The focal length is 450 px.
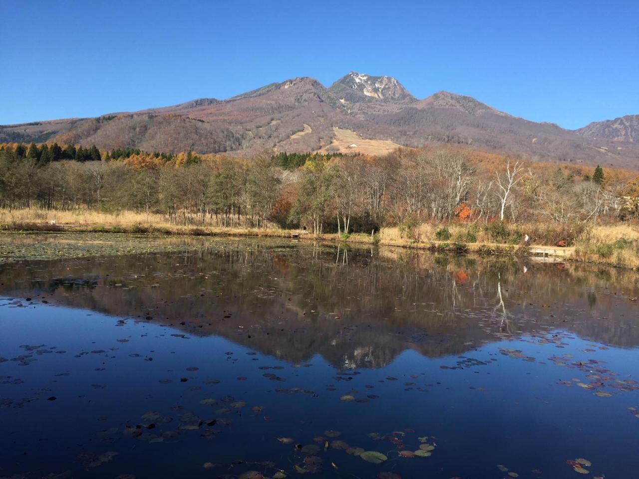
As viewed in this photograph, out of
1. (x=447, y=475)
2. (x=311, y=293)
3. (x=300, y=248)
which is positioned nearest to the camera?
(x=447, y=475)

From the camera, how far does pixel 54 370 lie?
7.65 m

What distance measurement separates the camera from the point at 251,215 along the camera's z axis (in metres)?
54.6

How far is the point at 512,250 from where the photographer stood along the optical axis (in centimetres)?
3544

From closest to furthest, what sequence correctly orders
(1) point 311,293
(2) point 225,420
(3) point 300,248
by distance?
(2) point 225,420
(1) point 311,293
(3) point 300,248

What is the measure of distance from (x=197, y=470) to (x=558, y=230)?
40352 millimetres

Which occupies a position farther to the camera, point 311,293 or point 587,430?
point 311,293

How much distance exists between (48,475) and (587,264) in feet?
110

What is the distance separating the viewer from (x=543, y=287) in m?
19.8

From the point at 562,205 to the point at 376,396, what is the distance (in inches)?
1716

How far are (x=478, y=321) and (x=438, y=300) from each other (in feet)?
9.41

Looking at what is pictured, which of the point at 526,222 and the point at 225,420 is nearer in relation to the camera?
the point at 225,420

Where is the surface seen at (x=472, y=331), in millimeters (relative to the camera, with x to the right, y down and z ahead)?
(4037, 2417, 11781)

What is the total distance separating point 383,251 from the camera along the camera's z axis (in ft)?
117

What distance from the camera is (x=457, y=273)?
76.3 ft

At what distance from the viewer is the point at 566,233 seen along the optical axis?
125ft

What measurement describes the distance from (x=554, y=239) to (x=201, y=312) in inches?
1397

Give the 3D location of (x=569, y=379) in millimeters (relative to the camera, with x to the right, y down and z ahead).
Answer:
(4782, 2690, 8547)

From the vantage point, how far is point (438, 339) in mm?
10750

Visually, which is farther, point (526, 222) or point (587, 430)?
point (526, 222)

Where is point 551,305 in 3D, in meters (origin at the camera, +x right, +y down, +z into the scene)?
(8.22, 2.34, 15.83)

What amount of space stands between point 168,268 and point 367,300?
9.59m

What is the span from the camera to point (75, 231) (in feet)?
126
